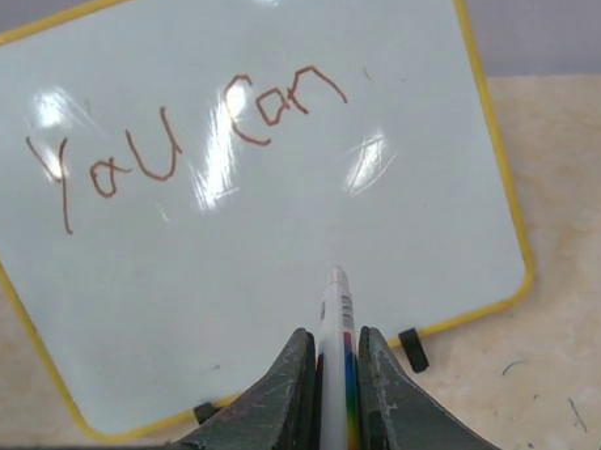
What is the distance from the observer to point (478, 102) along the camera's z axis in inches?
14.64

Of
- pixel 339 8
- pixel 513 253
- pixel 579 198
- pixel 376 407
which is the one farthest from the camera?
pixel 579 198

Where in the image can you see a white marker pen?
(334,301)

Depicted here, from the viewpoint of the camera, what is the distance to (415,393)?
0.10 meters

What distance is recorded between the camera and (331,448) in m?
0.10

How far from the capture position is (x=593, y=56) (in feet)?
1.86

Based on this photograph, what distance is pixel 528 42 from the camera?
0.58 m

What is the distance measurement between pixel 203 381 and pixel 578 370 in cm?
26.8

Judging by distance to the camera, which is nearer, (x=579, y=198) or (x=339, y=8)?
(x=339, y=8)

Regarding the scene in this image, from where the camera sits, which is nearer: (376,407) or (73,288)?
(376,407)

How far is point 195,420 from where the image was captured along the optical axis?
1.403 ft

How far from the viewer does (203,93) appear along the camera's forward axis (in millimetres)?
374

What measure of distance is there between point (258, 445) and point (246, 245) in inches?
12.59

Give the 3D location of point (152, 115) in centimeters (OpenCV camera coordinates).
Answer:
(-9.3, -6.9, 37.7)

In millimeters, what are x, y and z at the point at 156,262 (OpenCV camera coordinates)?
(-97, 26, 396)

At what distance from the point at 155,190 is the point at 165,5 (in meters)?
0.11

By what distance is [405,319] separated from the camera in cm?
40.0

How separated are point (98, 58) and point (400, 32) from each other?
189 mm
